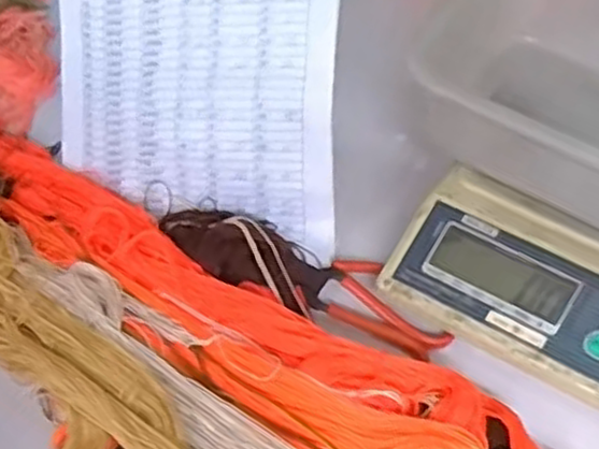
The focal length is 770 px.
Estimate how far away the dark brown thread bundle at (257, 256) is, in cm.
54.9
